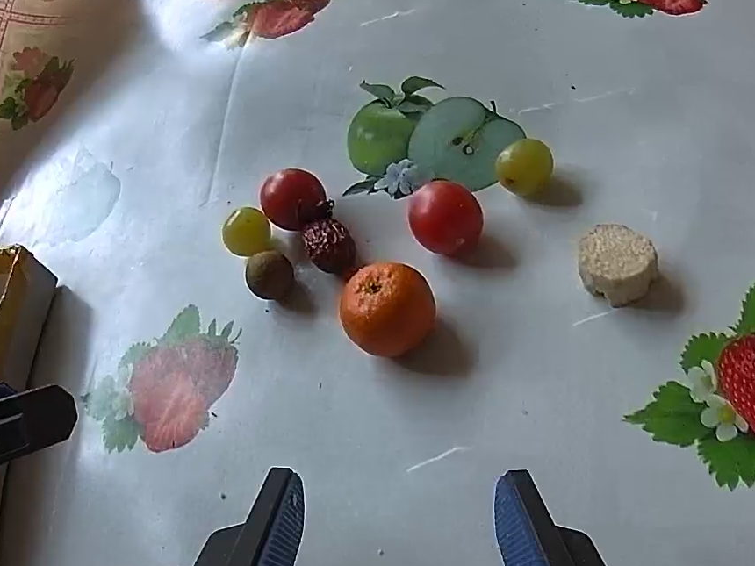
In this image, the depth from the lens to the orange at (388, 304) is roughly 18.9 centimeters.
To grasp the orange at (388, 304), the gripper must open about 3.4 centimeters.
